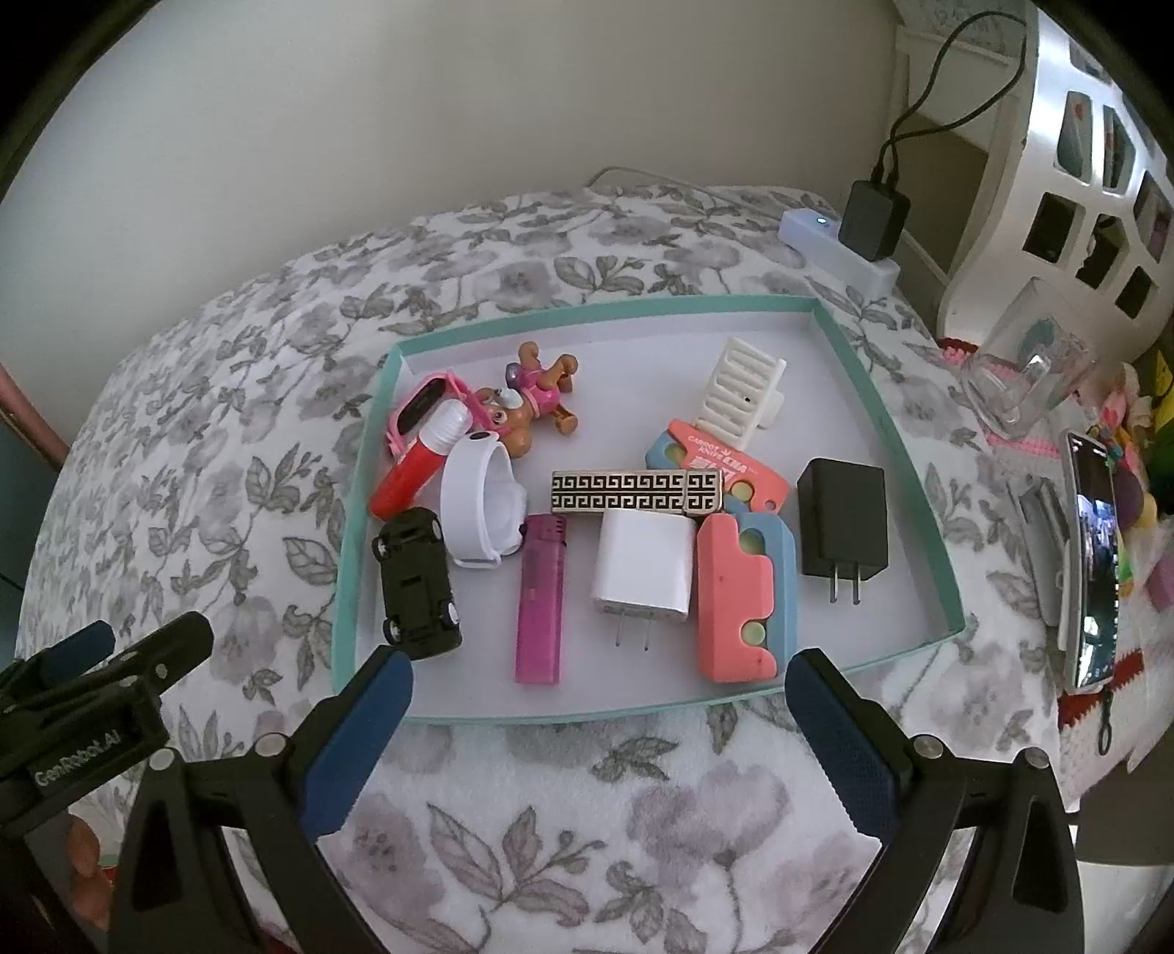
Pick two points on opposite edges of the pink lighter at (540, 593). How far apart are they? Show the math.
Real span ≈ 8.0 cm
Edges: (536, 684), (544, 515)
Apparent span = √((544 − 536)² + (684 − 515)²) = 169 px
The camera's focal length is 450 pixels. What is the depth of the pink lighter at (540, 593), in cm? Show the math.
Distance from the camera = focal length × real span ÷ apparent span = 450 × 8.0 ÷ 169 = 21.3 cm
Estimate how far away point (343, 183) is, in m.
0.398
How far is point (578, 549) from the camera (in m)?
0.222
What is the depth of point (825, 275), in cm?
32.1
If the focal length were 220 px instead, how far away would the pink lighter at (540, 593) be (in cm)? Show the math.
Distance from the camera = focal length × real span ÷ apparent span = 220 × 8.0 ÷ 169 = 10.4 cm
